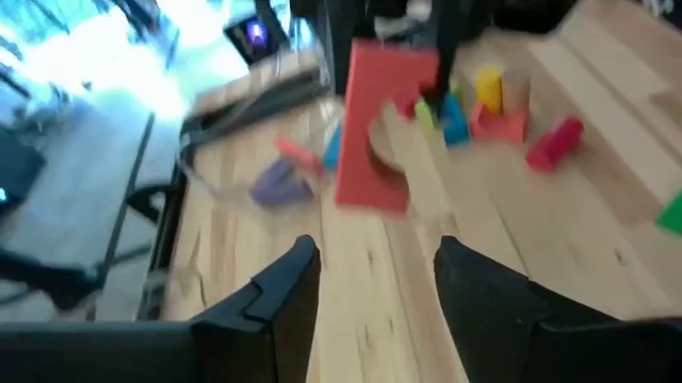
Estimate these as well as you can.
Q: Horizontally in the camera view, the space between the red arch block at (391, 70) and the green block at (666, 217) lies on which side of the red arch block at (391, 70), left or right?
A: right
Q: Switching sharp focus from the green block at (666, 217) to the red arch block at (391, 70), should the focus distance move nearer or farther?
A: nearer
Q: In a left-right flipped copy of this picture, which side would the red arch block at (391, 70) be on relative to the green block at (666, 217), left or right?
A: right
